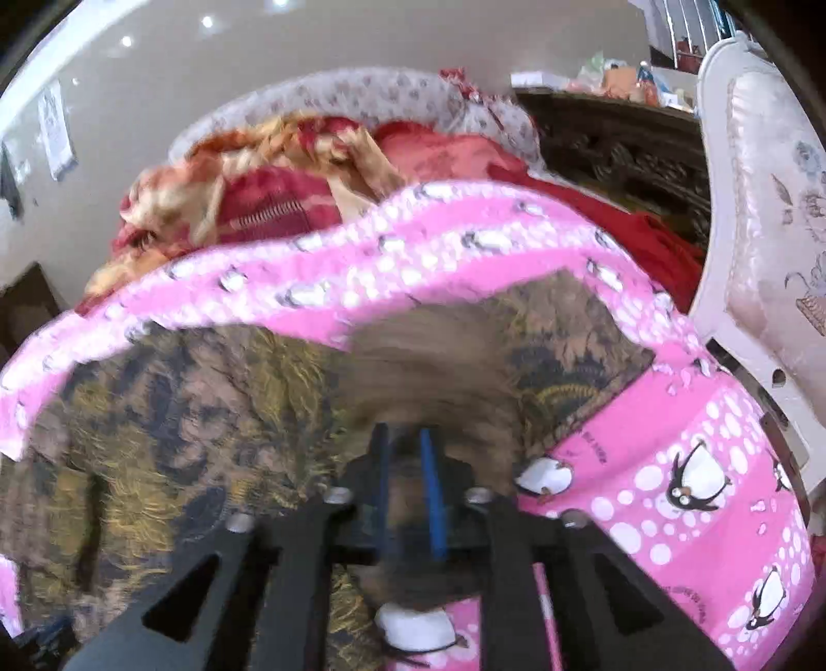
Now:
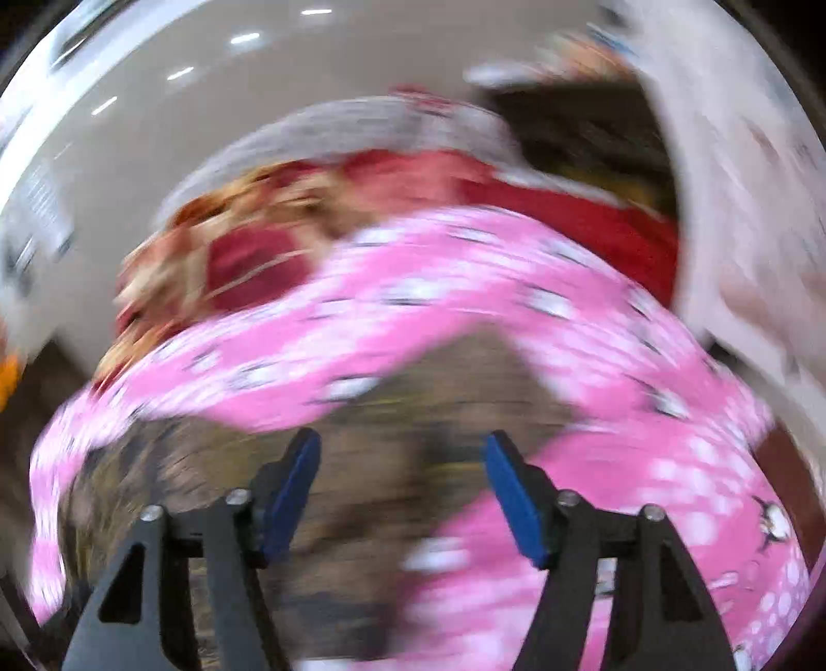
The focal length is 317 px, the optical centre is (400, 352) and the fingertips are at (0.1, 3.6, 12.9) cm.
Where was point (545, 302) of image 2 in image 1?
[598, 272]
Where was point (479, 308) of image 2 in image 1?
[549, 261]
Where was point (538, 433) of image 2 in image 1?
[621, 367]
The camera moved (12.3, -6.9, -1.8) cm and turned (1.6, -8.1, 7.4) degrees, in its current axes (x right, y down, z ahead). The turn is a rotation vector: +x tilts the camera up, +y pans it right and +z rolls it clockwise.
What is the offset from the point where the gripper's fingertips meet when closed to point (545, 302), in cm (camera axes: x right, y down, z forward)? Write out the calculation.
Same point in image 1: (598, 272)
Lens distortion: too large to triangulate
Depth by eye ≈ 28.4 cm
Right of the camera ≈ 14.2 cm
Down from the camera ≈ -4.8 cm
Offset = (right, down, depth) - fingertips = (14.2, -4.8, 28.4) - (0.1, 3.6, 12.9) = (14.1, -8.4, 15.5) cm
Between the fingers? no
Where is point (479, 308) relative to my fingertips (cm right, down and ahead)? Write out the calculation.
Same point in image 1: (549, 261)
Lens distortion: too large to triangulate
Depth by eye ≈ 28.2 cm
Right of the camera ≈ 7.2 cm
Down from the camera ≈ -4.0 cm
Offset = (right, down, depth) - fingertips = (7.2, -4.0, 28.2) - (0.1, 3.6, 12.9) = (7.1, -7.6, 15.3) cm
Between the fingers? no
